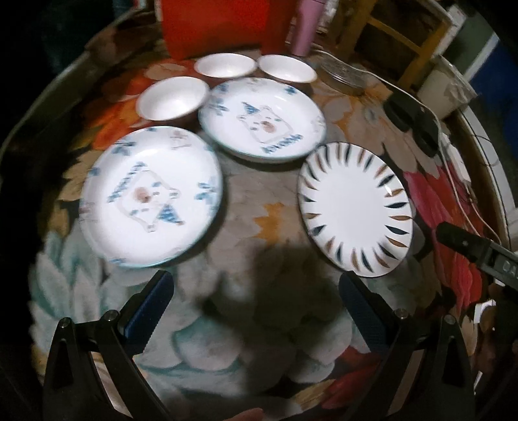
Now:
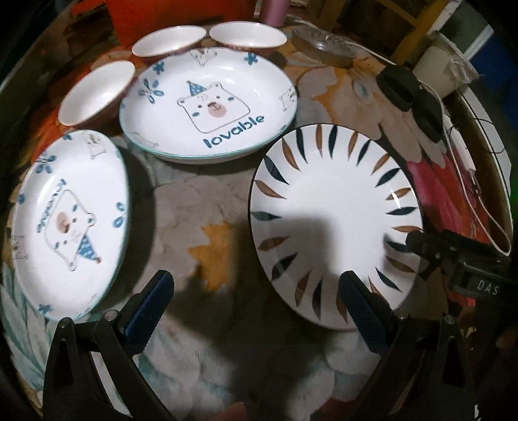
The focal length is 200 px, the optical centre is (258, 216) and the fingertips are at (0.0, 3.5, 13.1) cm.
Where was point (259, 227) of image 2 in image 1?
[303, 206]
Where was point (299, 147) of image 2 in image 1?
[326, 157]
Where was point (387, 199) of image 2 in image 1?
[386, 197]
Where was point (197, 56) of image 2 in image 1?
[251, 83]
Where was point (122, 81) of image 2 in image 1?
[192, 94]
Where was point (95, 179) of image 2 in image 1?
[178, 165]
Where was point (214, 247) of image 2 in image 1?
[271, 218]
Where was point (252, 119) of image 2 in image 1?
[293, 136]
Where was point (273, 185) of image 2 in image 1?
[310, 181]
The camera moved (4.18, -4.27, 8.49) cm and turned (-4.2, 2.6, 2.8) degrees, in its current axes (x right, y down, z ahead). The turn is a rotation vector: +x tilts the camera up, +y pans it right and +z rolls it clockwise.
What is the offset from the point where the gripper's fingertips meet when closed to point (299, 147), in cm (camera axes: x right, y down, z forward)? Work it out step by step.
Match in image 1: (326, 157)
Lens distortion: too large to triangulate
Estimated depth ≈ 18.5 cm
Right of the camera ≈ 4.0 cm
Down from the camera ≈ -6.7 cm
From the fingertips = (right, down, depth) - fingertips = (4.0, -6.7, 18.5) - (0.0, 3.5, 13.1) = (4.0, -10.2, 5.4) cm
Would closing now pinch that exact spot? no
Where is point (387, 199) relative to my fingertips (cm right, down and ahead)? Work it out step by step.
Match in image 1: (386, 197)
Lens distortion: too large to triangulate
Estimated depth ≈ 19.9 cm
Right of the camera ≈ 15.2 cm
Down from the camera ≈ -1.9 cm
From the fingertips = (right, down, depth) - fingertips = (15.2, -1.9, 19.9) - (0.0, 3.5, 13.1) = (15.2, -5.4, 6.8) cm
Would closing now pinch that exact spot? no
